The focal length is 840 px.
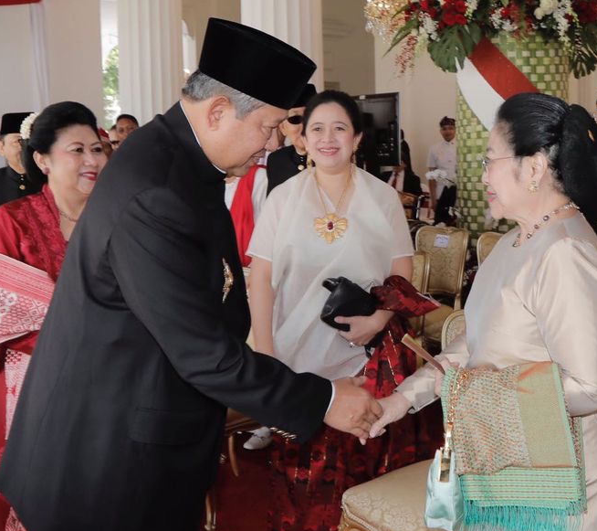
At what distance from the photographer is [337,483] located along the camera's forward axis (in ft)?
9.12

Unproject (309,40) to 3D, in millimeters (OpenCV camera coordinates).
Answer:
(86, -1697, 6405)

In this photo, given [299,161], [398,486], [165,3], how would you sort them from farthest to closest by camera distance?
[165,3]
[299,161]
[398,486]

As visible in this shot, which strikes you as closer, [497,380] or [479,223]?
[497,380]

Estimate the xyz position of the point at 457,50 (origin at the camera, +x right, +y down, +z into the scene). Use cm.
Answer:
(78, -106, 417)

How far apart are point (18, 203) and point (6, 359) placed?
47cm

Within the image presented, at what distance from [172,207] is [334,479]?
58.1 inches

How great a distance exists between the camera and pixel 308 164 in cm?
382

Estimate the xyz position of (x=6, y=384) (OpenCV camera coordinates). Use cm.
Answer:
(-88, 36, 254)

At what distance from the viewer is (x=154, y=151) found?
1674mm

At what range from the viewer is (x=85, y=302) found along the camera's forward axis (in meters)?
1.66

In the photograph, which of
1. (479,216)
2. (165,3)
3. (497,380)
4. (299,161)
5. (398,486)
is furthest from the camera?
(165,3)

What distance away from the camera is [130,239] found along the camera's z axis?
1.60 m

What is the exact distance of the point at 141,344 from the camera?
1.67 metres

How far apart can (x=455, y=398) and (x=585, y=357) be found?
0.27 m

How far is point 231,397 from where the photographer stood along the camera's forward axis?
169 centimetres

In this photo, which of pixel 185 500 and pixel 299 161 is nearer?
pixel 185 500

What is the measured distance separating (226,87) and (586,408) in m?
0.93

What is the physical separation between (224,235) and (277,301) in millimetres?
1123

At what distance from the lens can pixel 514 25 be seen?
13.6 feet

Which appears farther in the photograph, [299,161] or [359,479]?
[299,161]

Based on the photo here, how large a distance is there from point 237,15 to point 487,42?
1221cm

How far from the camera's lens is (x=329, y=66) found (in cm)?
1684
